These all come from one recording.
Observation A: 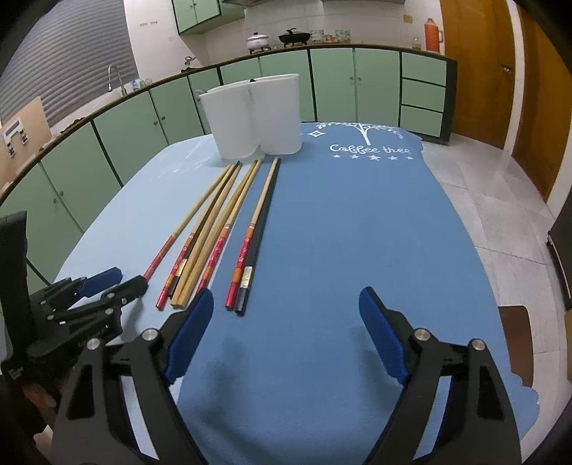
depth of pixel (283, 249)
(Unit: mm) 194
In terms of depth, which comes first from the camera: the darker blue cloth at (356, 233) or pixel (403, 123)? darker blue cloth at (356, 233)
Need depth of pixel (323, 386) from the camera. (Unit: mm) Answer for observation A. 110
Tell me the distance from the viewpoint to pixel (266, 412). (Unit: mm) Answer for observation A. 101
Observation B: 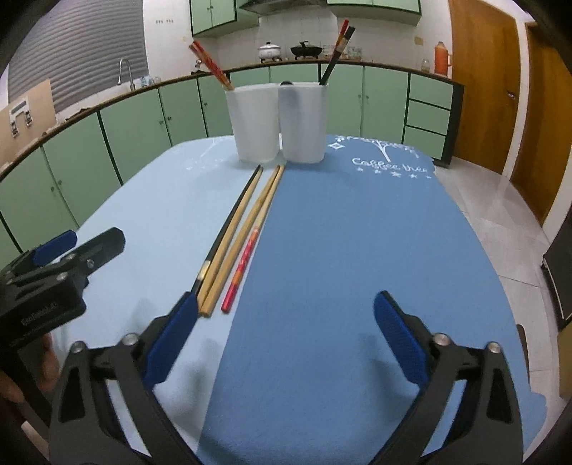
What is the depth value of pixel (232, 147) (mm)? 405
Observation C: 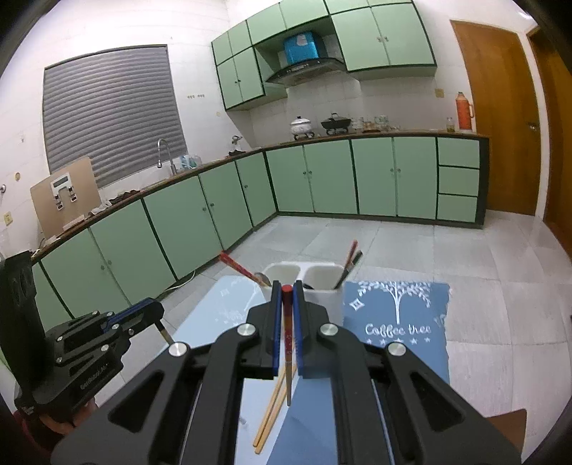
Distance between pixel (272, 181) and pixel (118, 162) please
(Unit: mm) 1616
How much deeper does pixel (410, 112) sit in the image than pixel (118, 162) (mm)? 220
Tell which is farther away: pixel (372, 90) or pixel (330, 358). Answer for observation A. pixel (372, 90)
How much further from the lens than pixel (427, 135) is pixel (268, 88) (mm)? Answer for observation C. 702
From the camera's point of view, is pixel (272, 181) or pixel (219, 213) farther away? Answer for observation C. pixel (272, 181)
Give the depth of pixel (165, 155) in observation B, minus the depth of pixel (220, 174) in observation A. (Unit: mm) 122
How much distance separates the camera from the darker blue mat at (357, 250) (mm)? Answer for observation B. 186
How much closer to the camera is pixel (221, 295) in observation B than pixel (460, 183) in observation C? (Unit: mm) 1138
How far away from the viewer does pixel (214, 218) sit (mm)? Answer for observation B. 232
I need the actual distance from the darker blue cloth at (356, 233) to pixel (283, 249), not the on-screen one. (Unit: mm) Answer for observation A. 69
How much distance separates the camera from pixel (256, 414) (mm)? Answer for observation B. 93
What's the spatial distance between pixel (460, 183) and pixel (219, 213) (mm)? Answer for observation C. 2013
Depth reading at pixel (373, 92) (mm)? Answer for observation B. 1382
